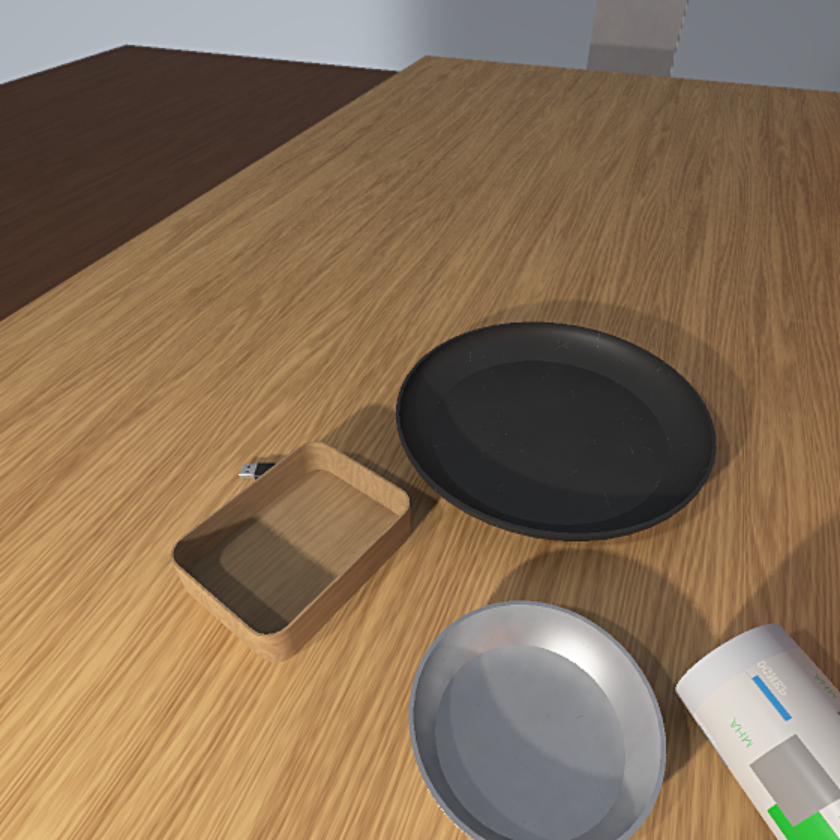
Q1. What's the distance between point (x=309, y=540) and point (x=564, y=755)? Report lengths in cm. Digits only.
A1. 21.1

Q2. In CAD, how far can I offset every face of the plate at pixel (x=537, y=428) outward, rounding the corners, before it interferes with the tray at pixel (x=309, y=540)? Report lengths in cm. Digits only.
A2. 2.1

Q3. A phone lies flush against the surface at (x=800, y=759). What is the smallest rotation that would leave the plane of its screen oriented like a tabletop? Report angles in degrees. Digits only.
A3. 36

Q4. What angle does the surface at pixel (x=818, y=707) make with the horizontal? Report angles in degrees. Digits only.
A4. 3

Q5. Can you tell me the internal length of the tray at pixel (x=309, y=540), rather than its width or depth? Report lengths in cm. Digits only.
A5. 13.3

